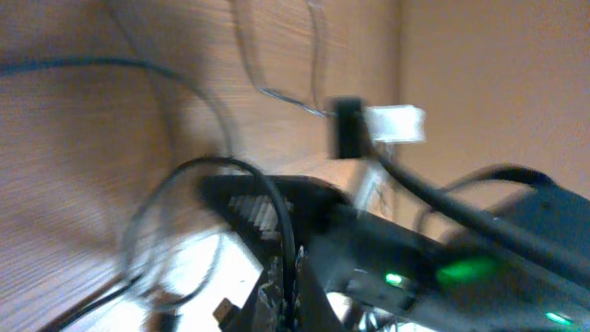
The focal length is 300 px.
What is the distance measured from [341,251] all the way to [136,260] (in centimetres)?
12.1

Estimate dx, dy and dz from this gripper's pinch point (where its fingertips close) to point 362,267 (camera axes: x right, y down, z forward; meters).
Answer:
(0.041, 0.027, 0.083)

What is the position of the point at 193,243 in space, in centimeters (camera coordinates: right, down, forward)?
(-7.3, 5.4, 21.3)

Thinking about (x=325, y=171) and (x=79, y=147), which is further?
(x=325, y=171)

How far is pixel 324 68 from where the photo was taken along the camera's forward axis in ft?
1.259

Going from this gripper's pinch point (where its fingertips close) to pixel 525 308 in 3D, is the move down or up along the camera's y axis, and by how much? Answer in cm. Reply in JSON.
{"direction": "down", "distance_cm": 3.0}

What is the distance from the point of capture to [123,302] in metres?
0.170

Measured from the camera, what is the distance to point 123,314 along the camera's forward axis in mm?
170

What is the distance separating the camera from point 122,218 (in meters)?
0.166

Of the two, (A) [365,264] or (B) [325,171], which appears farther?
(B) [325,171]

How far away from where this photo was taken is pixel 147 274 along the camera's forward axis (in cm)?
18.3

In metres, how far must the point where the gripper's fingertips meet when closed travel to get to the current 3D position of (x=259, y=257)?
0.104

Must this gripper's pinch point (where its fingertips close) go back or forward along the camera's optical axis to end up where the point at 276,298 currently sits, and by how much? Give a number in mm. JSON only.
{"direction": "back", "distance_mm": 28}

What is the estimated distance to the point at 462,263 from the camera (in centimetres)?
15.4

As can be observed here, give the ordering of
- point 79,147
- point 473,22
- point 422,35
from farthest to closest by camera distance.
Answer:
1. point 422,35
2. point 473,22
3. point 79,147

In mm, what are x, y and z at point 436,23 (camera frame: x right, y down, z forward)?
(371, -378, 783)

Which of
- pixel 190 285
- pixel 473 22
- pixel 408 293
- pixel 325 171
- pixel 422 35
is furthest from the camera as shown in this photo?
pixel 422 35

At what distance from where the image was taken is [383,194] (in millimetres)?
753

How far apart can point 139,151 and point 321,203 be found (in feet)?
0.364

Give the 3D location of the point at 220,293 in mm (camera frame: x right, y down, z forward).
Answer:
(-61, 104, 244)

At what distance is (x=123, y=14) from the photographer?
0.157 metres

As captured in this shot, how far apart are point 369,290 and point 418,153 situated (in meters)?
0.780

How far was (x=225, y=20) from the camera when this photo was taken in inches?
8.76

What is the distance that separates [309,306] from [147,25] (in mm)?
176

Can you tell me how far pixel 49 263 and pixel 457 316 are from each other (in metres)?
0.219

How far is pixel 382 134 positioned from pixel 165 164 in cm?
13.7
